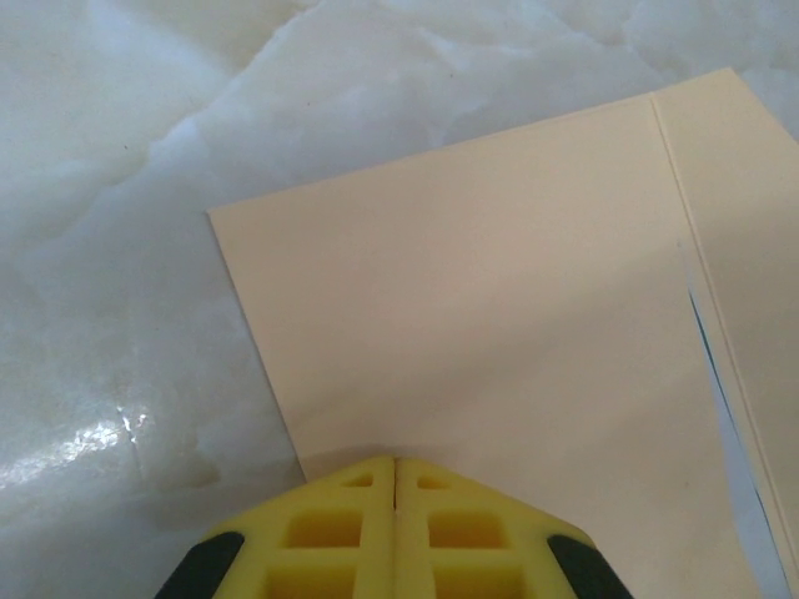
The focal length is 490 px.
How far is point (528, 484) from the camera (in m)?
0.103
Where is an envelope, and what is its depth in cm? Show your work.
Position in the image: (470, 306)
Edge pixels: (492, 136), (606, 556)
Size in the image = √((606 - 492)² + (556 - 136)²) = 435 px
Physical size ≈ 9.6 cm
Distance = focal length × physical size / size in the image = 490 × 9.6 / 435 = 10.8 cm
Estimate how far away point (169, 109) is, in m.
0.086
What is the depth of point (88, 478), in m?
0.080
